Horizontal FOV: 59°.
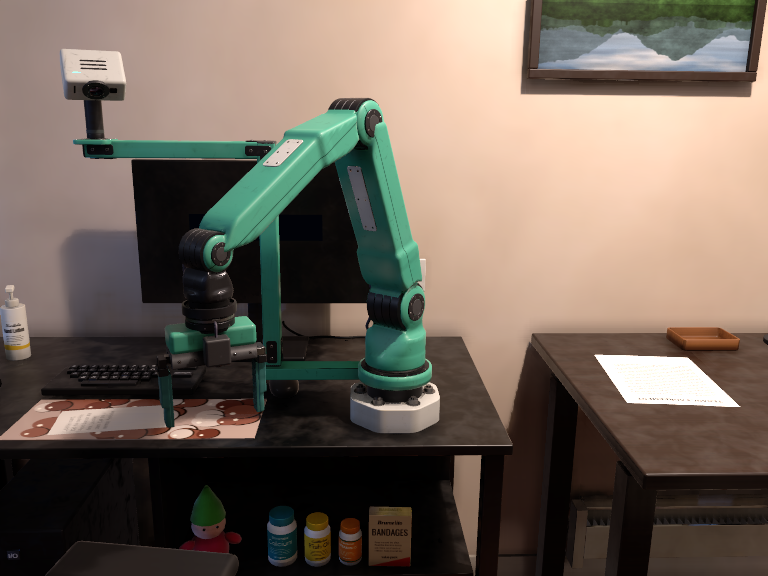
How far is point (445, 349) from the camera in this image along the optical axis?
1.66 metres

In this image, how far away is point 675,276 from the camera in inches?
69.06

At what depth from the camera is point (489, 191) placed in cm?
168.1

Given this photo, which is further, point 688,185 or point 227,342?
point 688,185

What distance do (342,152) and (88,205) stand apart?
92.2cm

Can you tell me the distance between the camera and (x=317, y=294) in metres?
1.59

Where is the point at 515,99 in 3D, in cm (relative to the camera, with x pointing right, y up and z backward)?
(31.4, 45.1, -162.9)

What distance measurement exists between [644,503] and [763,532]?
33.51 inches

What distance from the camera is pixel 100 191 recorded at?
5.394ft

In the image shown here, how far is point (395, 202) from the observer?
1.12 metres

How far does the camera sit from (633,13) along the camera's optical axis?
62.07 inches

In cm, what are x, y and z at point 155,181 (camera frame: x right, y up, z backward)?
(-50.8, 23.7, -151.5)

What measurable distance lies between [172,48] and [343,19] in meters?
0.40

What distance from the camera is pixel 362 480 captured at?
63.26 inches

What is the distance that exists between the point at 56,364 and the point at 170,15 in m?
0.83

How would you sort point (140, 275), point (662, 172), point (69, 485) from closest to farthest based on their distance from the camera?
point (69, 485), point (140, 275), point (662, 172)

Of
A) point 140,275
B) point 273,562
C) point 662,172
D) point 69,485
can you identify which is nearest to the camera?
point 273,562

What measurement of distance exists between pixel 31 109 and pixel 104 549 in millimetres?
1089

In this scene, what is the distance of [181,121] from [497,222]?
2.629ft

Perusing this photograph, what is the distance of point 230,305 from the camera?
880 mm

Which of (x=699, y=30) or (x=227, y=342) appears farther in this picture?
(x=699, y=30)

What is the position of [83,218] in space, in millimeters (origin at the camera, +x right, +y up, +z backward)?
(-731, 169, -1658)

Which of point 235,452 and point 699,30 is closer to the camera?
point 235,452
